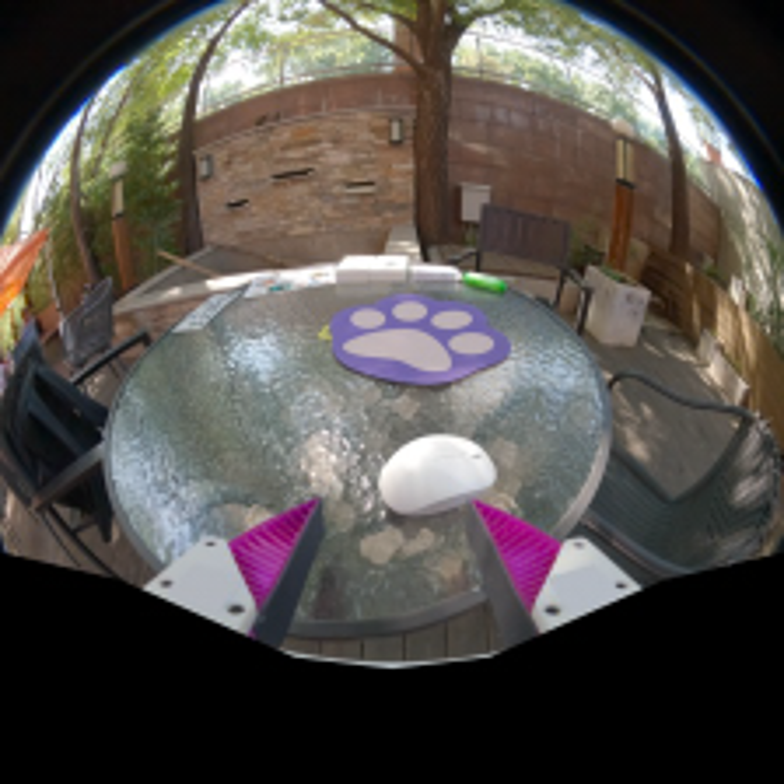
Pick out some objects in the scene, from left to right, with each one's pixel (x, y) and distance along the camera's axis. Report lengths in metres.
1. white box: [351, 267], 0.619 m
2. purple paw mat: [400, 337], 0.435 m
3. white computer mouse: [435, 474], 0.219 m
4. white box: [474, 197], 2.704 m
5. green marker: [491, 285], 0.587 m
6. black patio chair: [540, 239], 1.263 m
7. white box: [617, 309], 1.720 m

